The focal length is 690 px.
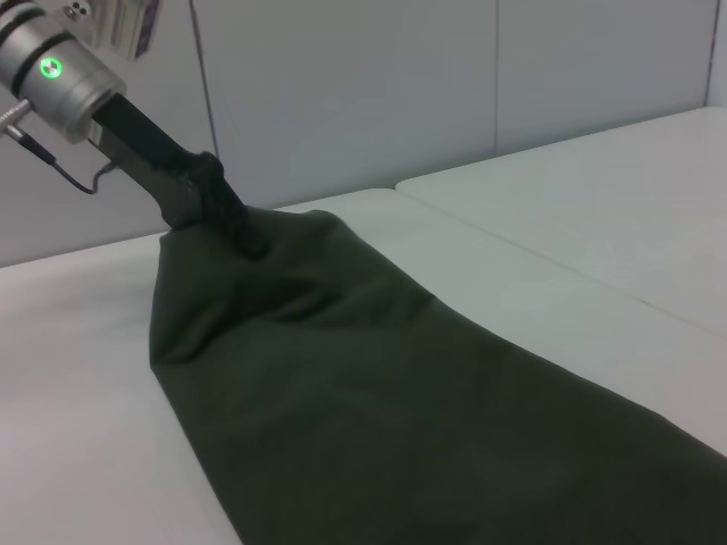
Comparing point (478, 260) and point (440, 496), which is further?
point (478, 260)

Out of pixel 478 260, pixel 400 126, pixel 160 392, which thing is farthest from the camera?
pixel 400 126

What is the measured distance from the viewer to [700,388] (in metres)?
0.418

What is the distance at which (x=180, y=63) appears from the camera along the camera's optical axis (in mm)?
731

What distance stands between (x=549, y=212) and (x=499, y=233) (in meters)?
0.077

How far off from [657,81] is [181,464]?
937mm

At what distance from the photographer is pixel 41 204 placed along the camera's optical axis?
28.33 inches

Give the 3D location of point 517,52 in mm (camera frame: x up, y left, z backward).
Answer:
(294, -195, -919)

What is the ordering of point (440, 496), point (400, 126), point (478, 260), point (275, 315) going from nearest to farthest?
point (440, 496) < point (275, 315) < point (478, 260) < point (400, 126)

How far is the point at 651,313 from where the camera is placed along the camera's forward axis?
19.99 inches

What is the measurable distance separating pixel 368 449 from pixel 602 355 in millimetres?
177

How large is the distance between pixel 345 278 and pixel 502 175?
0.375 metres

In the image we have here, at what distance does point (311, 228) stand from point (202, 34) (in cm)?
27.6

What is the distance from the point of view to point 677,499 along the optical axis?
0.336 m

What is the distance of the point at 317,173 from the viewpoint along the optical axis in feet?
2.769

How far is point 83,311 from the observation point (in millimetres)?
599

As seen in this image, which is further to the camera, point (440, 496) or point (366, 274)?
point (366, 274)

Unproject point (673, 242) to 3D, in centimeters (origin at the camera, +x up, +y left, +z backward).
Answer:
(2.9, -27.4, -62.9)

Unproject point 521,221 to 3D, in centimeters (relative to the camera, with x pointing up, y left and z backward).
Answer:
(5.4, -15.6, -71.1)

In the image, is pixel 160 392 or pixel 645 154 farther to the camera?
pixel 645 154

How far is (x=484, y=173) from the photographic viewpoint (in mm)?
889

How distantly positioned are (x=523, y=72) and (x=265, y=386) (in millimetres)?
653

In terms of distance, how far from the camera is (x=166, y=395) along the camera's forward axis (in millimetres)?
457
